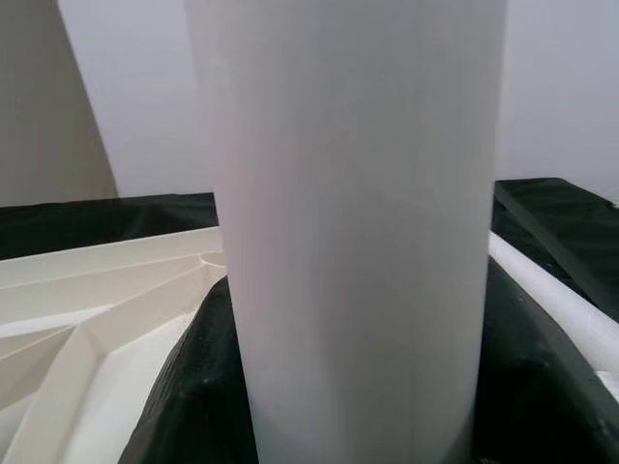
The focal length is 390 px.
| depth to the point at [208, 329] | 6 centimeters |
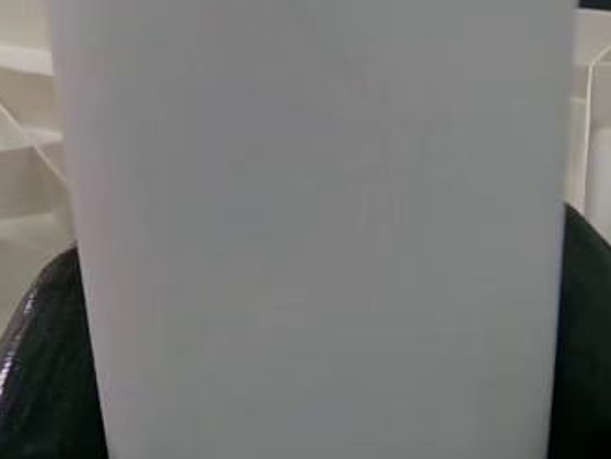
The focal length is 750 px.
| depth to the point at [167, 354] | 6 centimeters |
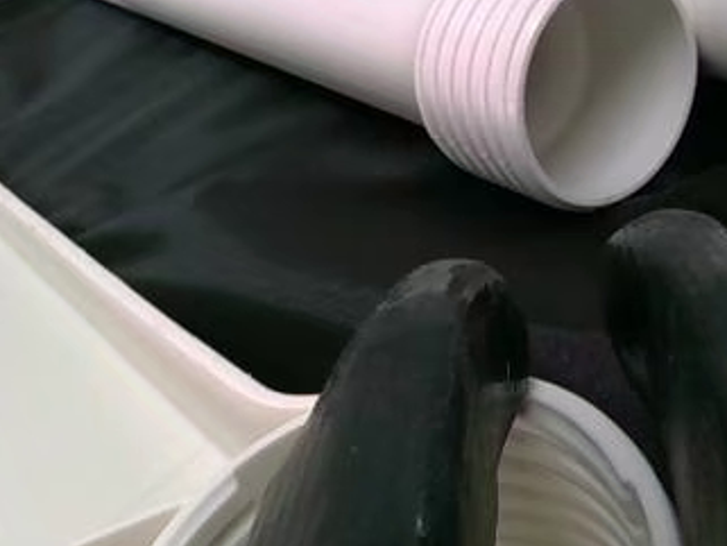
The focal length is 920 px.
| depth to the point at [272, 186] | 28 centimeters |
